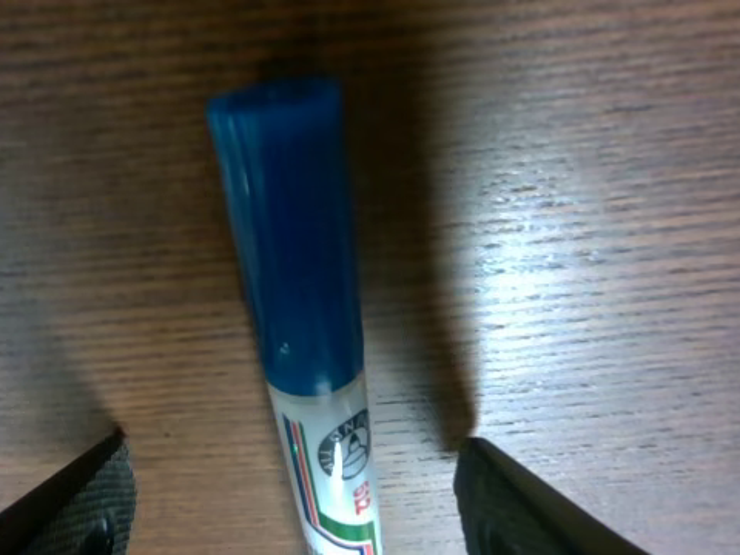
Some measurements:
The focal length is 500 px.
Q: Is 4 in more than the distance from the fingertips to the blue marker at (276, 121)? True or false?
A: true
